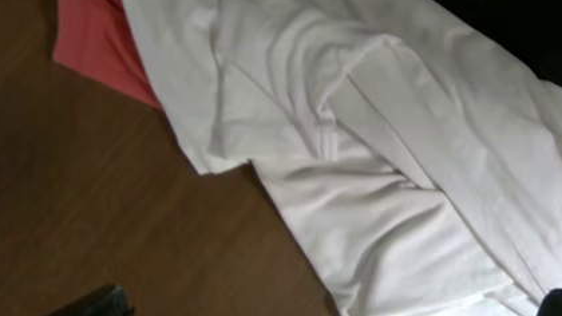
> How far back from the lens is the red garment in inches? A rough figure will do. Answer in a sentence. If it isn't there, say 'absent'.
The estimated depth of the red garment from the camera is 12 inches.
